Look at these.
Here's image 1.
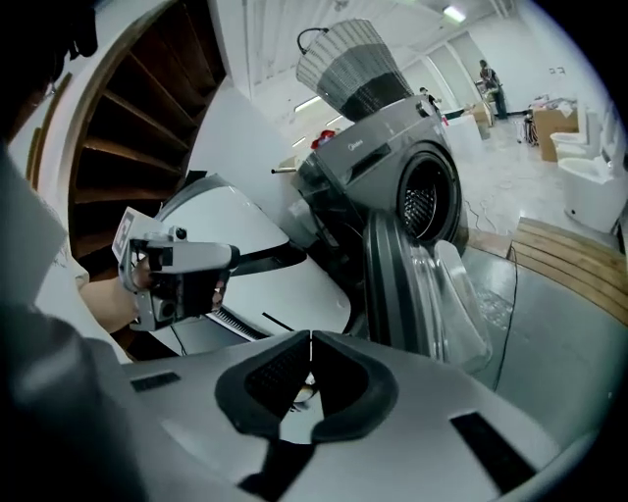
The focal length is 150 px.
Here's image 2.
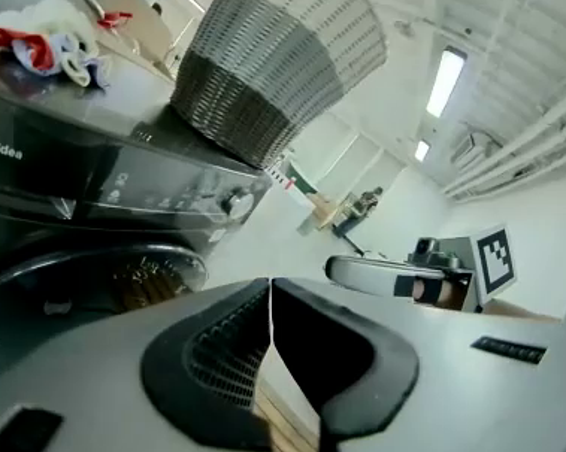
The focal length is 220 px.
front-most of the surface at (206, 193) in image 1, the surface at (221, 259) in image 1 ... the surface at (221, 259) in image 1
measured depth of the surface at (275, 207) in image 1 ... 1.540 m
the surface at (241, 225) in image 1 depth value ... 0.415 m
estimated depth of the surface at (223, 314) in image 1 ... 0.379 m
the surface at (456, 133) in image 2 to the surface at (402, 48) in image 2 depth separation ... 0.744 m
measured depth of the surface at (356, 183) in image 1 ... 0.368 m
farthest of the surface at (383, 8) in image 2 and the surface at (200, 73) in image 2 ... the surface at (383, 8) in image 2
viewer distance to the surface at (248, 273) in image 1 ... 0.407 m
